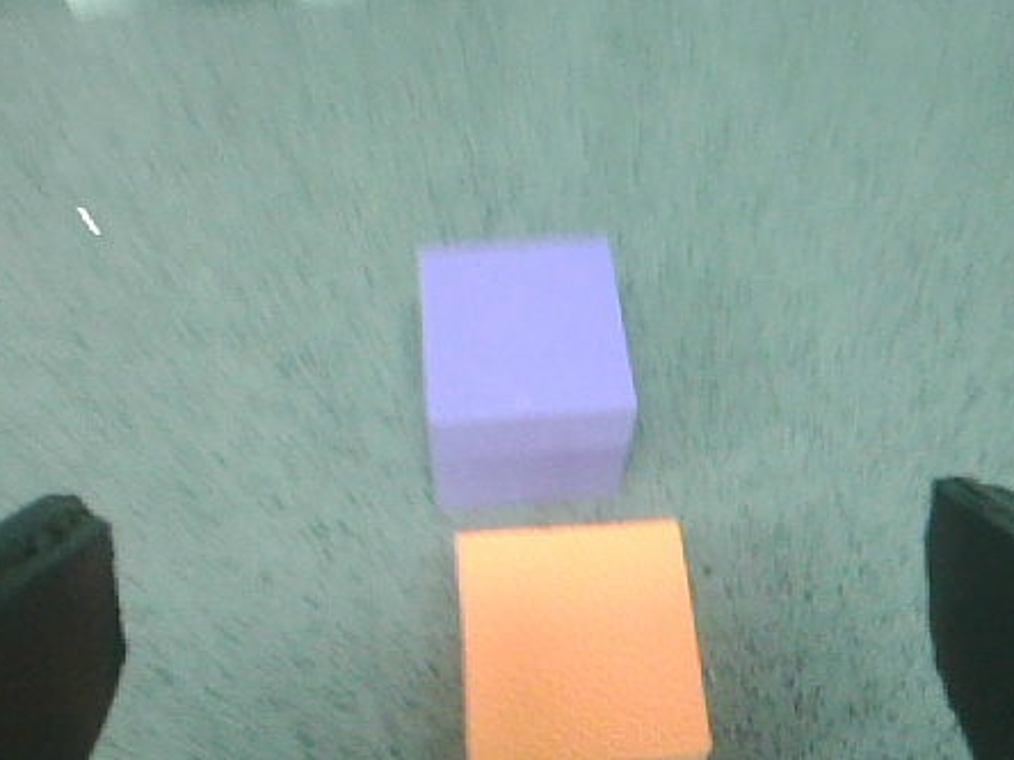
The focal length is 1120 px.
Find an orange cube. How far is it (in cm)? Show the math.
Position in the image: (585, 672)
Edge pixels: (464, 678), (699, 664)
Apparent size = √((699 − 464)² + (678 − 664)²) = 235 px
Physical size ≈ 5.7 cm
Distance = focal length × physical size / apparent size = 1120 × 5.7 / 235 = 27.2 cm
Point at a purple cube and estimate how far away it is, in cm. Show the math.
Position in the image: (528, 370)
Edge pixels: (426, 379), (629, 363)
Apparent size = √((629 − 426)² + (379 − 363)²) = 204 px
Physical size ≈ 5.9 cm
Distance = focal length × physical size / apparent size = 1120 × 5.9 / 204 = 32.4 cm
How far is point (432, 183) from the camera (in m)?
0.440
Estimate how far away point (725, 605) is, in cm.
34.7
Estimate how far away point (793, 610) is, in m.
0.347
